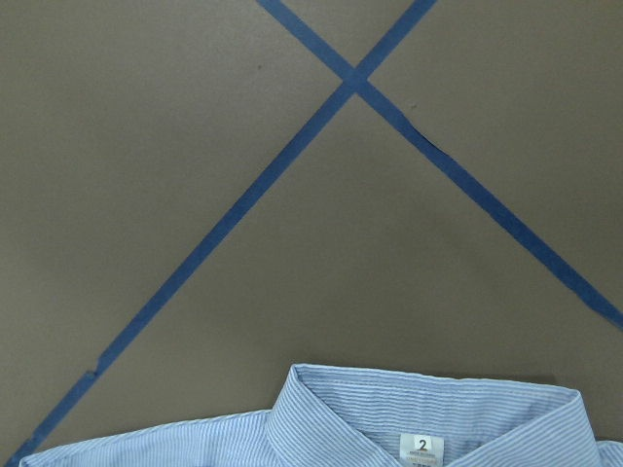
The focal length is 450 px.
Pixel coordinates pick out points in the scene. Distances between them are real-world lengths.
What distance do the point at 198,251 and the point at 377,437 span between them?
163 millimetres

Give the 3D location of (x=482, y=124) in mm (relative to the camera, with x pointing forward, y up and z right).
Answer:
(264, 63, 99)

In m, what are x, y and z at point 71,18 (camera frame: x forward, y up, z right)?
(0.308, 0.147, -0.166)

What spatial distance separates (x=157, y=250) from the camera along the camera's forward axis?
0.985ft

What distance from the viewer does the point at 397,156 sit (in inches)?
10.76

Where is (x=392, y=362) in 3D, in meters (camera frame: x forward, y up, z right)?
(0.277, -0.080, 0.049)

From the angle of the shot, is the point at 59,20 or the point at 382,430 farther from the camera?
the point at 59,20

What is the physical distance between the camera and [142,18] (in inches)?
11.79

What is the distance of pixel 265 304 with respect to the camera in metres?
0.289

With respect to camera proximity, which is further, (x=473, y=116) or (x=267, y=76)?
(x=267, y=76)

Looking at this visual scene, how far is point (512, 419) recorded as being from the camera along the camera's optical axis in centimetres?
25.8

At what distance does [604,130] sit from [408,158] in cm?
10.9

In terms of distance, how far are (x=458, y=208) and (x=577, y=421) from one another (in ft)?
0.435

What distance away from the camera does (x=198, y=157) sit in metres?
0.295

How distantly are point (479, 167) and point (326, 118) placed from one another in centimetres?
9.7

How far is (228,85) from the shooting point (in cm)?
29.1

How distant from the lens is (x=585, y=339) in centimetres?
25.7

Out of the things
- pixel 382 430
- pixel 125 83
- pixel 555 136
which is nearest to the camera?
pixel 555 136

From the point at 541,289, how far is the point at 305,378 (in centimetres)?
15.2

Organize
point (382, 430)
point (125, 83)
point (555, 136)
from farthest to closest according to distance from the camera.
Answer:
point (125, 83) → point (382, 430) → point (555, 136)

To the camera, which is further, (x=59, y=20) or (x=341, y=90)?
(x=59, y=20)

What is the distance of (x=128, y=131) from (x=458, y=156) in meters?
0.214

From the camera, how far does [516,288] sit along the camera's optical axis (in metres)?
0.263
